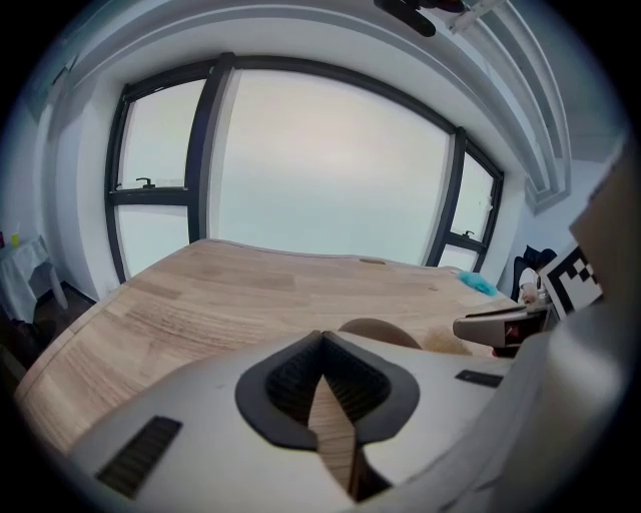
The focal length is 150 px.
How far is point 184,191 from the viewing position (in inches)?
23.52

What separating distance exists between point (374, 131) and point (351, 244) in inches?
27.90

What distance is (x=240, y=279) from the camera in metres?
0.310

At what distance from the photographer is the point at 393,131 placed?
0.720m

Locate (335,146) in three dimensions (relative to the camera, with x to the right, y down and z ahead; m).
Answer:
(0.088, -0.583, 0.723)

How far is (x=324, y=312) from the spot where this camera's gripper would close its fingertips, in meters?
0.162

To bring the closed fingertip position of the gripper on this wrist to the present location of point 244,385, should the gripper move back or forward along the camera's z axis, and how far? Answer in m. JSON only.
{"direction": "back", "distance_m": 0.066}

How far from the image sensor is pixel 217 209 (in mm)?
747

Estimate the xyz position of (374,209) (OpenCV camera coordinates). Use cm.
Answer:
(34.0, -26.8, 88.1)

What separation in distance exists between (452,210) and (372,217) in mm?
649

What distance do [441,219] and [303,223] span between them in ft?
3.272

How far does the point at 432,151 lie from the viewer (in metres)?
0.787

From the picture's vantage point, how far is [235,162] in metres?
0.677

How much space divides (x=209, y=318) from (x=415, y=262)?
1.282 meters

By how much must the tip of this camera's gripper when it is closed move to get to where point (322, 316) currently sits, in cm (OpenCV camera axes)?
(-0.3, 5.7, 14.2)

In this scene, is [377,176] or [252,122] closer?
[252,122]

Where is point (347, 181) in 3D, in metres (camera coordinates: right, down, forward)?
(0.159, -0.406, 0.801)

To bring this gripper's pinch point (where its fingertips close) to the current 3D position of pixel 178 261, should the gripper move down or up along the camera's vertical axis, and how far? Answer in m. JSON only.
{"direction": "up", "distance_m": 0.033}

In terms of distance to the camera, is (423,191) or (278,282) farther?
(423,191)

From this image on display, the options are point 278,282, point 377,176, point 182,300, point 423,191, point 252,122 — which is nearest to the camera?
point 182,300

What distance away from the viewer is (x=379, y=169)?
798 mm

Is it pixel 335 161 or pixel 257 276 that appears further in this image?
pixel 335 161

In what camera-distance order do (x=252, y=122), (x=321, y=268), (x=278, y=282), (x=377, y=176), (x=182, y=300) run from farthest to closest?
(x=377, y=176), (x=252, y=122), (x=321, y=268), (x=278, y=282), (x=182, y=300)

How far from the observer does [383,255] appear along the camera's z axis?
39.59 inches

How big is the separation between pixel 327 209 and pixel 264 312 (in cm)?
71.2

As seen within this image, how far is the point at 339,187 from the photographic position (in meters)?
0.807

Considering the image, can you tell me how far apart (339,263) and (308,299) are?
0.238 m
